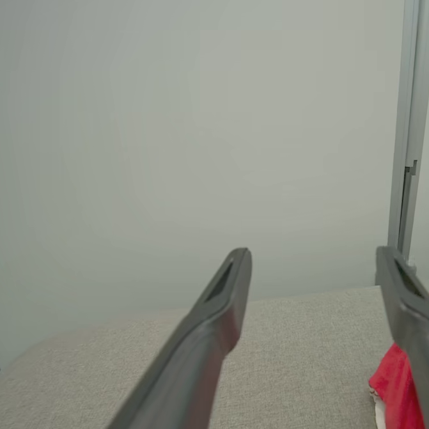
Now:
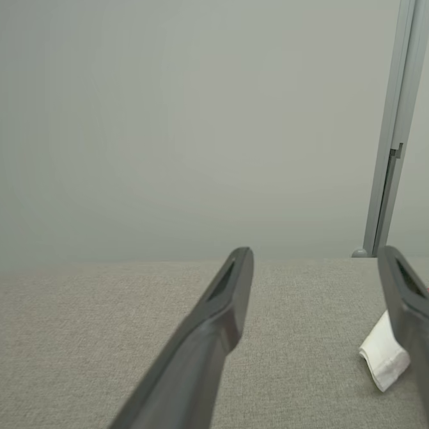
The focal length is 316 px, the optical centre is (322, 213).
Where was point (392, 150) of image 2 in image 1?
[406, 168]
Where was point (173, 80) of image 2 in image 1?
[188, 129]
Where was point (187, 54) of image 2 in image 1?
[199, 102]
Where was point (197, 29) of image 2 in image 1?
[206, 78]
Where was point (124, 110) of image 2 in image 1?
[143, 163]
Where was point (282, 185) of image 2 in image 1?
[302, 216]
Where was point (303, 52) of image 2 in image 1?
[310, 87]
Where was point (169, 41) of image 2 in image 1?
[180, 93]
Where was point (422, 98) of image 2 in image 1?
out of view
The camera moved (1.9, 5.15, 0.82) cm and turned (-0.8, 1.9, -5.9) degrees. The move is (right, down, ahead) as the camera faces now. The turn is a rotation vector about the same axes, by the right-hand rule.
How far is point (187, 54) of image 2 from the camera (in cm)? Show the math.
Same point in image 1: (199, 102)
Lens distortion: too large to triangulate
Estimated depth ≈ 55.2 cm
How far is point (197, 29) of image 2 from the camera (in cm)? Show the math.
Same point in image 1: (206, 78)
Lens distortion: too large to triangulate
Estimated depth ≈ 53.9 cm
